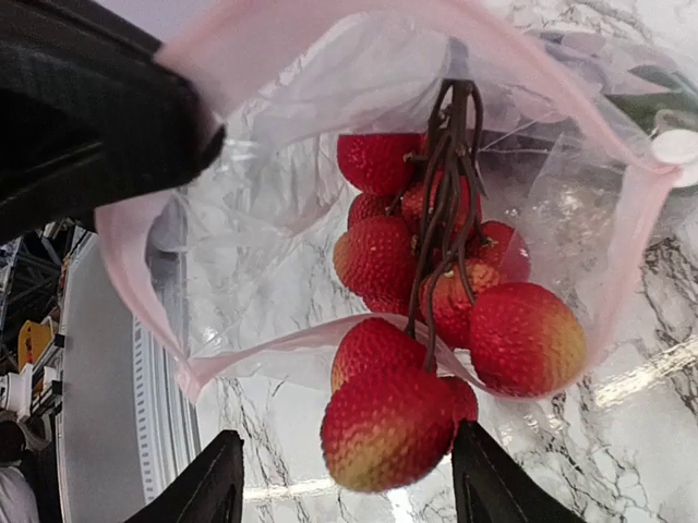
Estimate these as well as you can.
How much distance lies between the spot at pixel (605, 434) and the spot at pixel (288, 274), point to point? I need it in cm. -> 26 cm
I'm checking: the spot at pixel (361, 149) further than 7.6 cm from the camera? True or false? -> True
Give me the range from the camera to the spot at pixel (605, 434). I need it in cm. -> 15 cm
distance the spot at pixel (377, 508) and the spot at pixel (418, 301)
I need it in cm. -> 16 cm
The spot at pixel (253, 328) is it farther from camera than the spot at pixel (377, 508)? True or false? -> True
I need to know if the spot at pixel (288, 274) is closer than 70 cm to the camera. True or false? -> True
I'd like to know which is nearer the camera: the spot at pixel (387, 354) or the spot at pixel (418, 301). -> The spot at pixel (387, 354)
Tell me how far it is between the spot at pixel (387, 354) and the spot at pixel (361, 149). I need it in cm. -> 10 cm
